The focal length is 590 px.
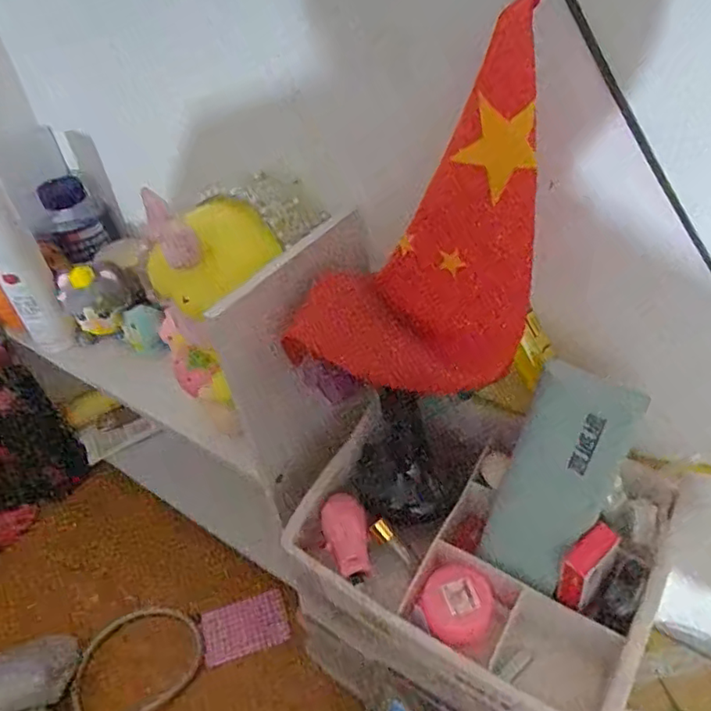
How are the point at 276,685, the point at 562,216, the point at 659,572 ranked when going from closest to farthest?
the point at 659,572, the point at 562,216, the point at 276,685

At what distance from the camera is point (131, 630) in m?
0.61

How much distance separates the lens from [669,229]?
0.41 metres

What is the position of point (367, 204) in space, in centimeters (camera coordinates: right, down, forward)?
(1.1, -14.3, 55.5)

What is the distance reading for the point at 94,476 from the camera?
745 millimetres

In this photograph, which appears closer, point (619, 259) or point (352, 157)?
point (619, 259)

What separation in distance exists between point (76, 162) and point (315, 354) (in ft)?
1.58

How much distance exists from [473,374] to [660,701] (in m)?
0.34

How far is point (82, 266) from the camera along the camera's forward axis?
0.57 metres

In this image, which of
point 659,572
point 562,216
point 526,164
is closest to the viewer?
point 526,164

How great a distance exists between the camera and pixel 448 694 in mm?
412

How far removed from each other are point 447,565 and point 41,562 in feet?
1.79

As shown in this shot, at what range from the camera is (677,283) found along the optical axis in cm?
44.1

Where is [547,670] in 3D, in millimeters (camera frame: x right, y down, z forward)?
(120, 197, 367)

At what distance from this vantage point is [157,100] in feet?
2.13

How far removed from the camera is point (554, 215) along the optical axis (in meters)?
0.40

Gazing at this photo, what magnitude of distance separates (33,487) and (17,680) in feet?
0.73

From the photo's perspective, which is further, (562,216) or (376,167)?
(376,167)

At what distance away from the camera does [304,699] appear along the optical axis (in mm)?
574

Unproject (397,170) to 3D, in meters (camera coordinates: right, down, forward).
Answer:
(0.038, -0.169, 0.537)

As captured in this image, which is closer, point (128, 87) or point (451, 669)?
point (451, 669)

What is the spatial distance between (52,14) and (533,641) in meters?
0.54

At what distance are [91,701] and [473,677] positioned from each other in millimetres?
405
